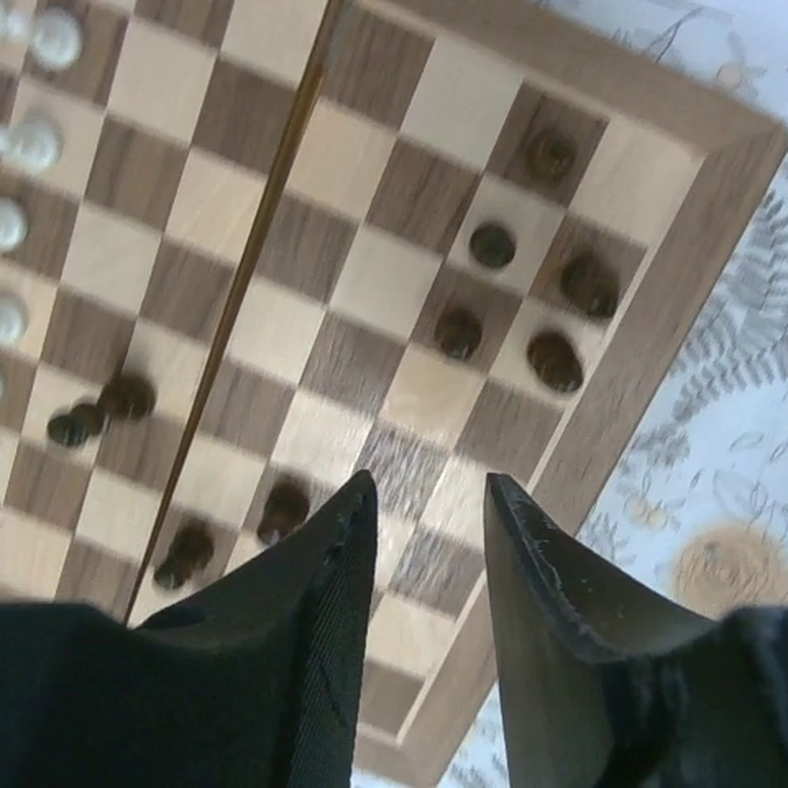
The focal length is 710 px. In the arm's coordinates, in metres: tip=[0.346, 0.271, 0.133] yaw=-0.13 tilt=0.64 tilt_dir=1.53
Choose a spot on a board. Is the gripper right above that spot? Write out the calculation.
Board: at (334, 398)
Spot straight below the gripper: (453, 384)
Offset right in the picture ≈ -0.043 m
Offset up in the picture ≈ -0.006 m
Picture right, in the arm's axes = (cos(yaw), sin(yaw)) = (cos(-0.13), sin(-0.13)) = (0.992, -0.130)
Picture up, in the arm's axes = (-sin(yaw), cos(yaw)) = (0.130, 0.992)
Move = offset right · picture right + offset up · picture up = -0.043 · (0.992, -0.130) + (-0.006) · (0.130, 0.992) = (-0.043, 0.000) m
Goal = tip + move = (0.346, 0.271) + (-0.043, 0.000) = (0.303, 0.271) m
Length of the move = √((-0.043)² + 0.000²) = 0.043 m
Lined up (within 0.02 m)? 0.043 ≥ 0.02, so no
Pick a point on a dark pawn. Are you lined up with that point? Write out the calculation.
Dark pawn: at (552, 357)
Spot straight below the gripper: (453, 384)
Offset right in the picture ≈ 0.031 m
Offset up in the picture ≈ 0.014 m
Picture right, in the arm's axes = (cos(yaw), sin(yaw)) = (cos(-0.13), sin(-0.13)) = (0.992, -0.130)
Picture up, in the arm's axes = (-sin(yaw), cos(yaw)) = (0.130, 0.992)
Move = offset right · picture right + offset up · picture up = 0.031 · (0.992, -0.130) + 0.014 · (0.130, 0.992) = (0.033, 0.010) m
Goal = tip + move = (0.346, 0.271) + (0.033, 0.010) = (0.379, 0.281) m
Length of the move = √(0.033² + 0.010²) = 0.034 m
Lined up (within 0.02 m)? 0.034 ≥ 0.02, so no
